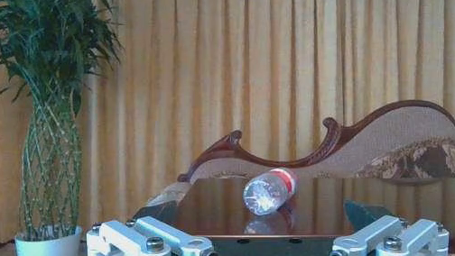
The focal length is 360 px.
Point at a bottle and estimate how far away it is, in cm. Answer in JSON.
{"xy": [269, 189], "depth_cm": 58.3}
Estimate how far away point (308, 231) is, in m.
0.505
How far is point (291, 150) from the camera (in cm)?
264.4
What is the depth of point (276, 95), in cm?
263.3
